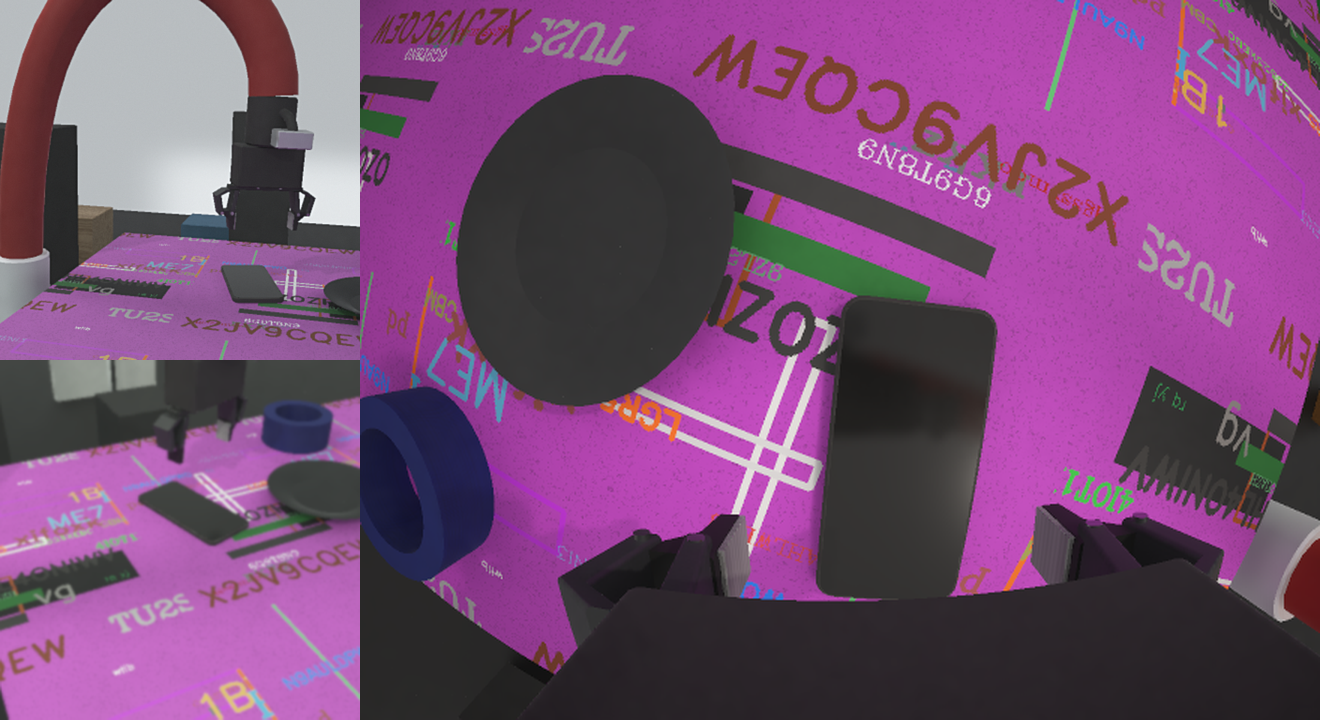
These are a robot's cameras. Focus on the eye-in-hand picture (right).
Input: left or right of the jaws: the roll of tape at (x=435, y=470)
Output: left
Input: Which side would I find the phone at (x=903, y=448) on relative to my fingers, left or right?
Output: right
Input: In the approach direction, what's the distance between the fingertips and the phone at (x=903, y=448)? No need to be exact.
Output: 8 cm
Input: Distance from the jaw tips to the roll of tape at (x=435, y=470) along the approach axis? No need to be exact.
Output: 4 cm
